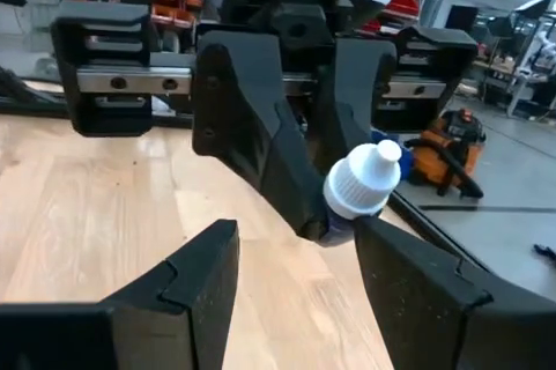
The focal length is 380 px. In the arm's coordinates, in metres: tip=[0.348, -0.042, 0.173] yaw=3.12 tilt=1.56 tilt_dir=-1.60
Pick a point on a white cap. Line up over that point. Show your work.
White cap: at (364, 183)
Going straight down, the gripper lands at: (298, 227)
Offset right in the image ≈ 0.011 m
Offset up in the image ≈ -0.010 m, after correcting for the viewing angle (in raw pixels, the point is above the landing spot)
Image right, in the arm's axes = (cos(yaw), sin(yaw)) = (cos(3.12), sin(3.12)) = (-1.000, 0.022)
Image up, in the arm's axes = (-sin(yaw), cos(yaw)) = (-0.022, -1.000)
Move = offset right × image right + offset up × image up = 0.011 × (-1.000, 0.022) + (-0.010) × (-0.022, -1.000) = (-0.011, 0.010) m
New position = tip + move = (0.348, -0.042) + (-0.011, 0.010) = (0.337, -0.032) m
Distance to move = √((-0.011)² + 0.010²) = 0.015 m
Lined up before moving (within 0.02 m)? 0.015 < 0.02, so yes
